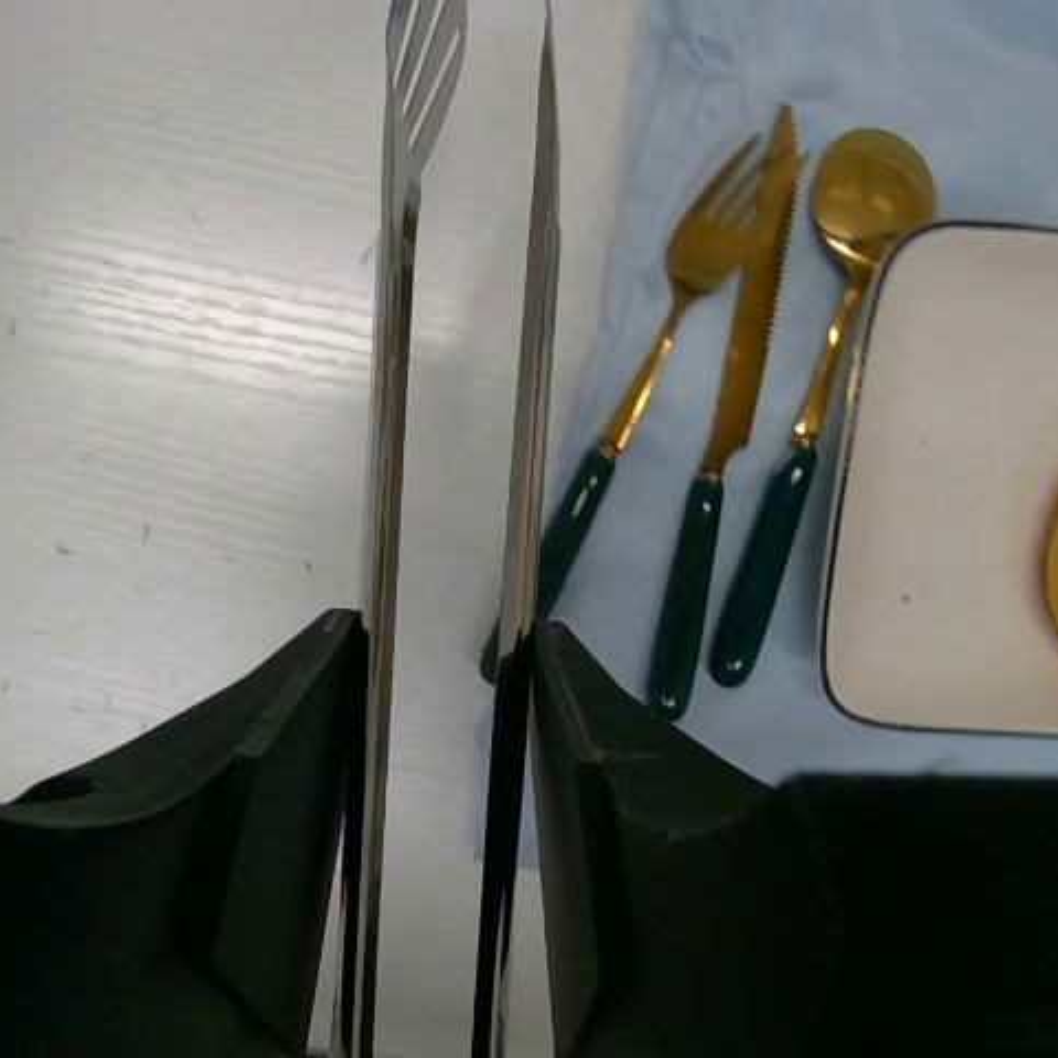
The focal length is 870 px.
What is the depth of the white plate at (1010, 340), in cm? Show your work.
Actual size ≈ 15.4 cm
Edge pixels: (998, 729), (1019, 230)
Apparent size = √((1019 − 998)² + (729 − 230)²) = 499 px
Depth = focal length × actual size ÷ apparent size = 870 × 15.4 ÷ 499 = 26.8 cm
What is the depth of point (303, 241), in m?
0.261
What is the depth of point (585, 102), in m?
0.261
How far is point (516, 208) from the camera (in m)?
0.264
